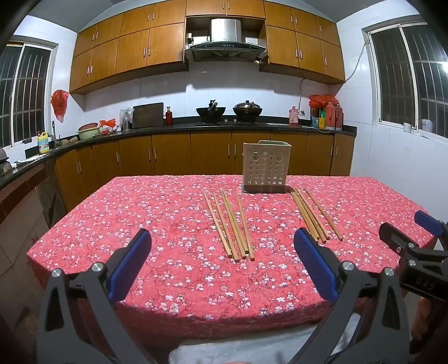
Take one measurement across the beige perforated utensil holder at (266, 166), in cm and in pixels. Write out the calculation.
Real span ≈ 12.9 cm
Opposite edges: (242, 166), (288, 167)
Span in pixels = √((288 − 242)² + (167 − 166)²) = 46 px
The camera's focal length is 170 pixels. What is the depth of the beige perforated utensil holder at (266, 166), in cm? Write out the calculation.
Depth = focal length × real span ÷ span in pixels = 170 × 12.9 ÷ 46 = 47.7 cm
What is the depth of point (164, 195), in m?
0.472
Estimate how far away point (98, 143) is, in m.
1.423
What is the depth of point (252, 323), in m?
0.155
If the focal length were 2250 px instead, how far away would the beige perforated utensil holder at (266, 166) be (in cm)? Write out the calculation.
Depth = focal length × real span ÷ span in pixels = 2250 × 12.9 ÷ 46 = 631.0 cm
